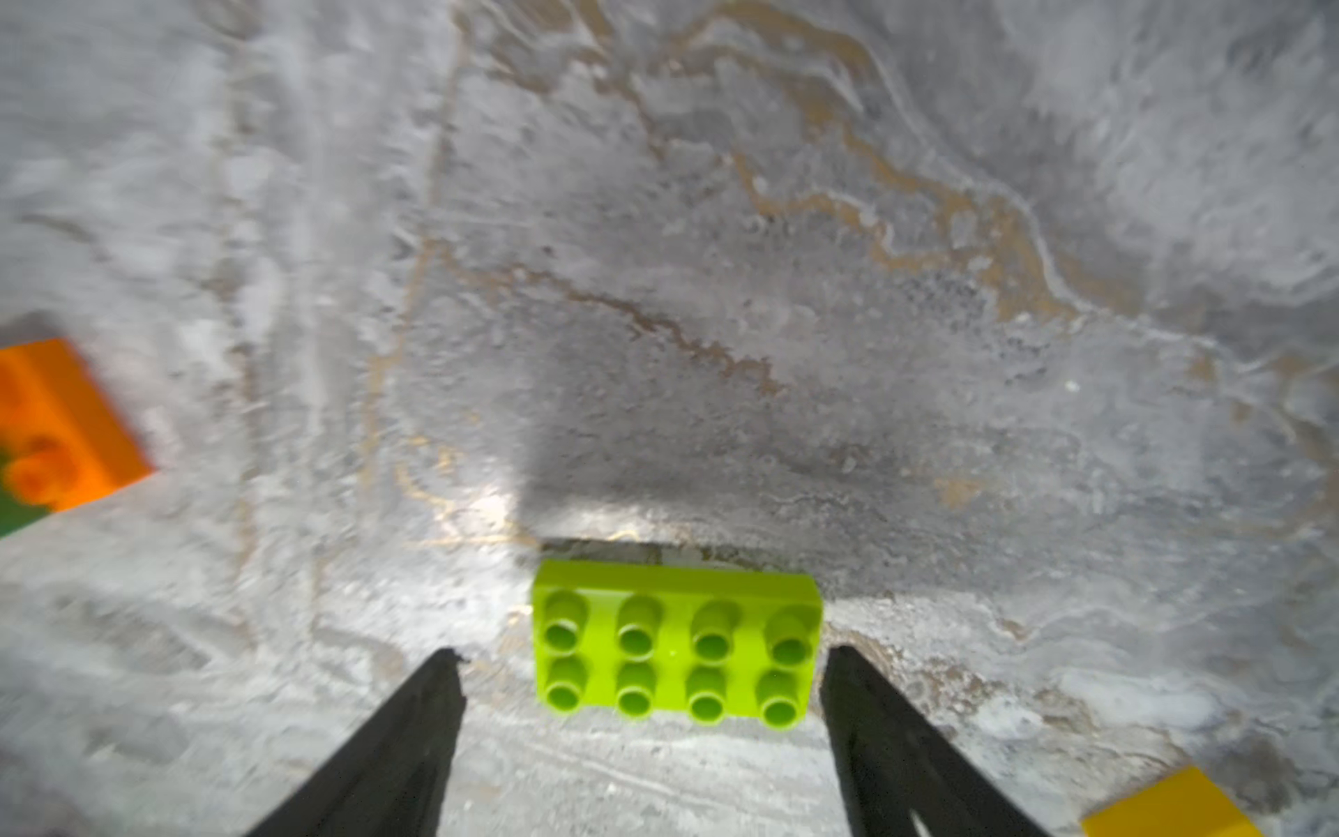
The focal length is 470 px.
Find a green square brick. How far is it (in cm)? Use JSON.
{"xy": [699, 643], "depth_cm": 10.0}
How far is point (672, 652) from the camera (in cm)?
10.3
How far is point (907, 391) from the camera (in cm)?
9.5
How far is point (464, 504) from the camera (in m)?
0.107
